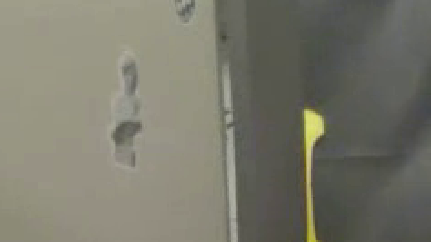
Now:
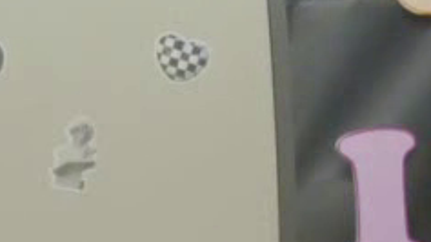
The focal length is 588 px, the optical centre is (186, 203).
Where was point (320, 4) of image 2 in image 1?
out of view
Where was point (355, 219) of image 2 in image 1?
out of view
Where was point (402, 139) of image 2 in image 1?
out of view
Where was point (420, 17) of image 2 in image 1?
out of view
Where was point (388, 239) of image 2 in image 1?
out of view
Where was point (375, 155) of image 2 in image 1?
out of view
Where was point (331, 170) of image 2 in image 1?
out of view
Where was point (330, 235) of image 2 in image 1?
out of view
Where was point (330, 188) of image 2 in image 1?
out of view
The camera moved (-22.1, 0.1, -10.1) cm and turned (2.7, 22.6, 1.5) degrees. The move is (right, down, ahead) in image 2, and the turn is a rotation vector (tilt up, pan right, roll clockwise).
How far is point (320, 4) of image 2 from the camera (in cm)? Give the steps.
Match in image 1: out of view, so can't triangulate
Depth ≈ 109.3 cm
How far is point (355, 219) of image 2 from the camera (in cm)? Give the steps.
Match in image 1: out of view, so can't triangulate
Depth ≈ 110.0 cm
